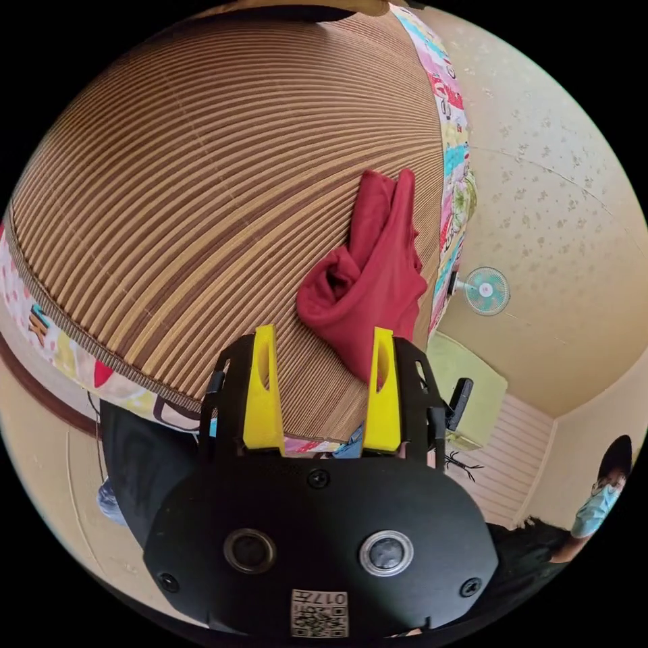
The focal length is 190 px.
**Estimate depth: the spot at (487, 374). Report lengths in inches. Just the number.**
69.7

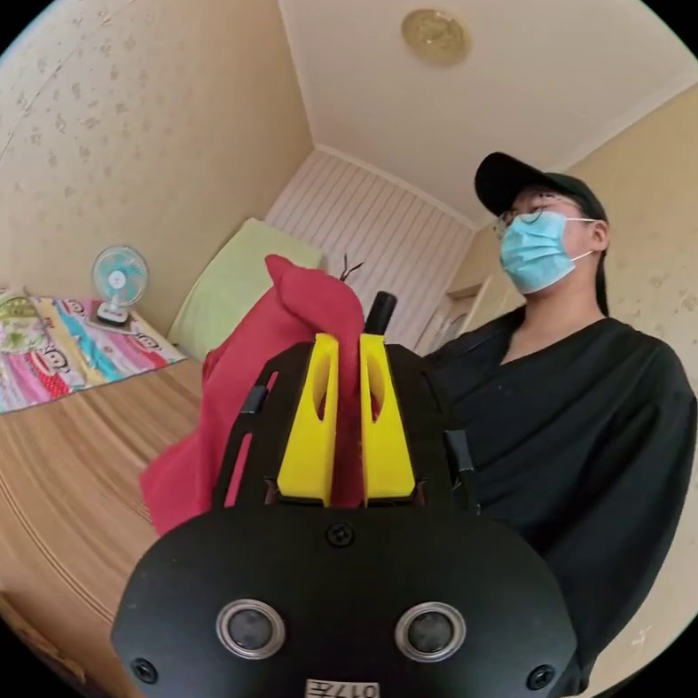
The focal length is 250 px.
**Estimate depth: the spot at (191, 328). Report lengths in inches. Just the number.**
82.7

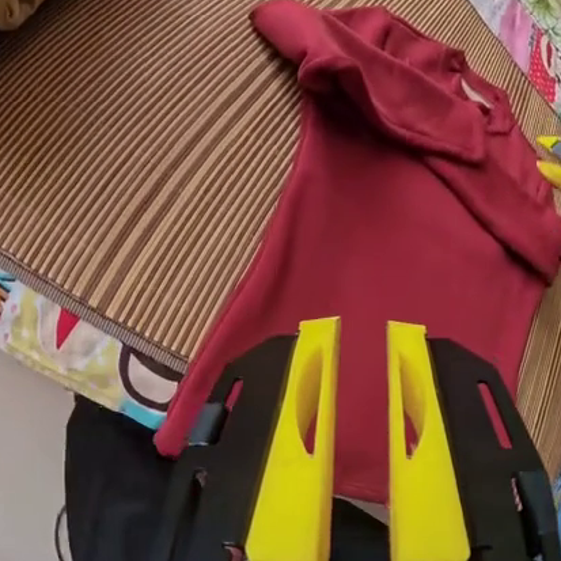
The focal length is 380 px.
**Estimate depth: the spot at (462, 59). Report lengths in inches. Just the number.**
20.6

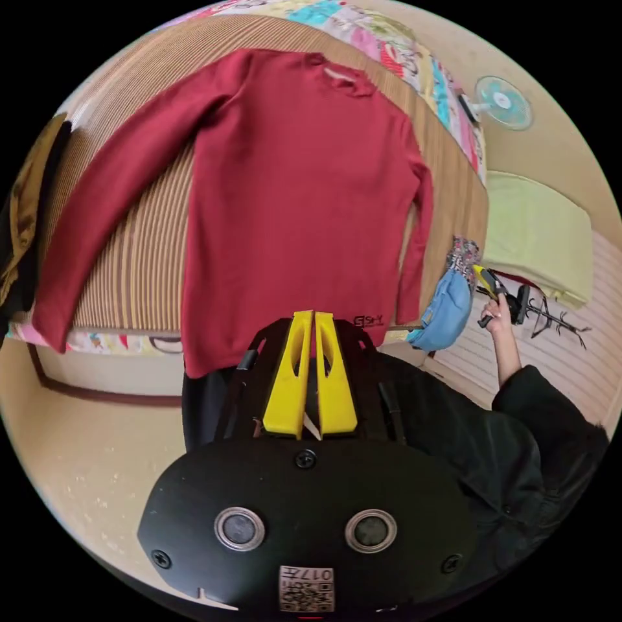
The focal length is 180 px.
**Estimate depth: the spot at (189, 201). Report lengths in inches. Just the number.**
6.9

